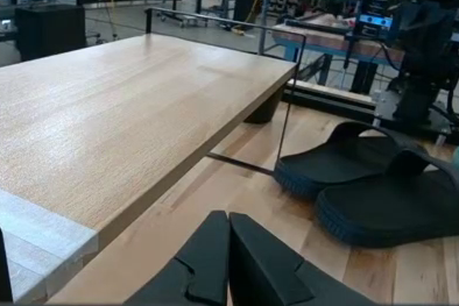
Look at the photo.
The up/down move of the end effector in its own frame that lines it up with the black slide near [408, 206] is 13.0 centimeters down.
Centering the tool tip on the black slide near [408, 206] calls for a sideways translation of 22.0 centimeters to the right.
